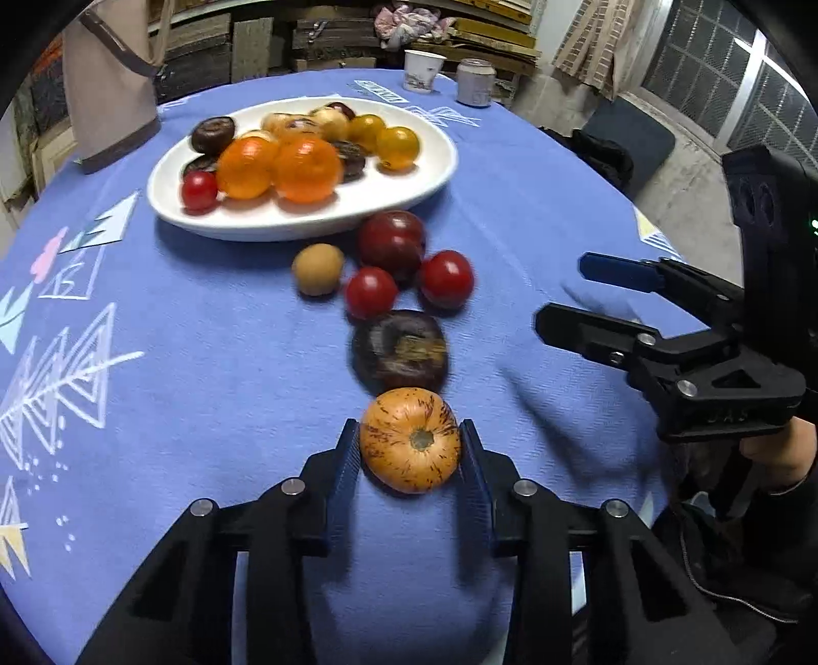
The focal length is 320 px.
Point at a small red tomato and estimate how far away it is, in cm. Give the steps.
Position in the image: (447, 278)
Edge pixels: (446, 250), (446, 308)
Apparent span = 308 - 250 = 58 px
Physical span ≈ 3.1 cm
Depth = focal length * physical span / apparent span = 320 * 3.1 / 58 = 17.1 cm
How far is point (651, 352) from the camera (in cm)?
8.5
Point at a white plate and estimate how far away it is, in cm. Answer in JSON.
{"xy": [333, 216], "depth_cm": 15.0}
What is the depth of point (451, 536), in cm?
11.4
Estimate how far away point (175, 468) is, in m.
0.11
